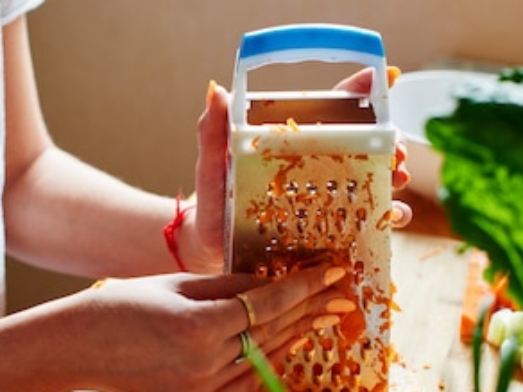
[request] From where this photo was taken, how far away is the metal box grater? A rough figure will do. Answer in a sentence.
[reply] Looking through the camera, the metal box grater is about 100 cm away.
